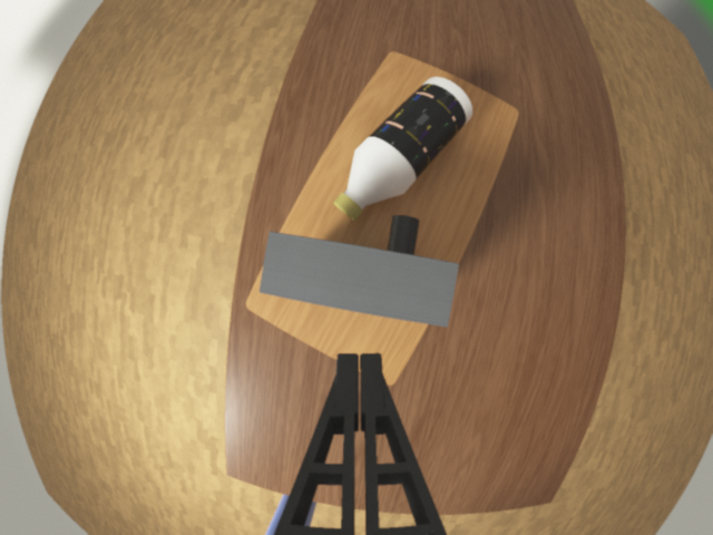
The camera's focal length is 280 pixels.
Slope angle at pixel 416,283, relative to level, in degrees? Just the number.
0

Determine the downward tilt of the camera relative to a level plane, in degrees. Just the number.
86

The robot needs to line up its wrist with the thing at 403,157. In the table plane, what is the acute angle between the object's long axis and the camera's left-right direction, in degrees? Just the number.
49

